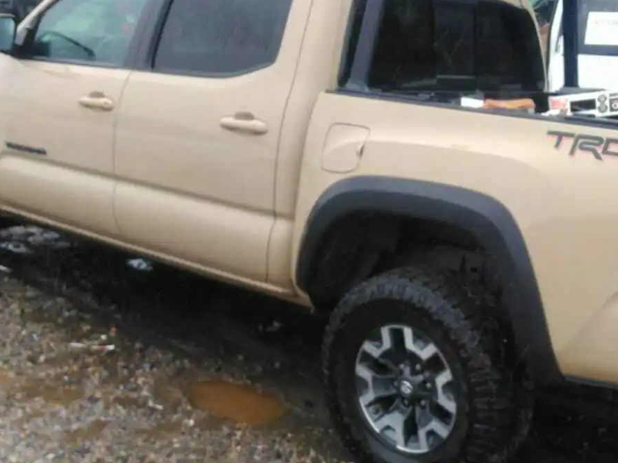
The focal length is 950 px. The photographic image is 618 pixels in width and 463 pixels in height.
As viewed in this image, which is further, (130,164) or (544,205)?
(130,164)

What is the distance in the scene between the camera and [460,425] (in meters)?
3.21

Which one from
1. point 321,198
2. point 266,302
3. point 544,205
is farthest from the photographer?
point 266,302

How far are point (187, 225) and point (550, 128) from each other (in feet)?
5.69

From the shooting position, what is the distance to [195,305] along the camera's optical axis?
17.7 ft

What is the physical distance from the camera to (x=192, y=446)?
381cm

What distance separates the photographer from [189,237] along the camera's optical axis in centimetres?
411

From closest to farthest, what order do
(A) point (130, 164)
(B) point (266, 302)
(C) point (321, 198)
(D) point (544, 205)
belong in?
(D) point (544, 205), (C) point (321, 198), (A) point (130, 164), (B) point (266, 302)

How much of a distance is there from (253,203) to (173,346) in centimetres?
126

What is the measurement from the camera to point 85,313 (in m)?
5.19

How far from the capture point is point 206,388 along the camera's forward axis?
172 inches

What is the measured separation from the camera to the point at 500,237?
3.04 metres

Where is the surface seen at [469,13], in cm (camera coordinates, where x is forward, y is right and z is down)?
(425, 72, -98)

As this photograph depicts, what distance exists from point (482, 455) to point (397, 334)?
52 centimetres

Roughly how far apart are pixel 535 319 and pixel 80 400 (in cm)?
211

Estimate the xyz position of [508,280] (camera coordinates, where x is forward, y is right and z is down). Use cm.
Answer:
(306, 65, 16)

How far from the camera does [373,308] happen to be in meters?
3.40

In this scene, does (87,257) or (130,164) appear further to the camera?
(87,257)

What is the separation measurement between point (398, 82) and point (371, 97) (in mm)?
461

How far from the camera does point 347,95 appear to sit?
139 inches

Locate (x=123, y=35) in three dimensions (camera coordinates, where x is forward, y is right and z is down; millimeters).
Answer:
(4490, -848, -901)

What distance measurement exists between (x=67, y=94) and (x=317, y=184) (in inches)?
63.5

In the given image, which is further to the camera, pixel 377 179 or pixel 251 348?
pixel 251 348
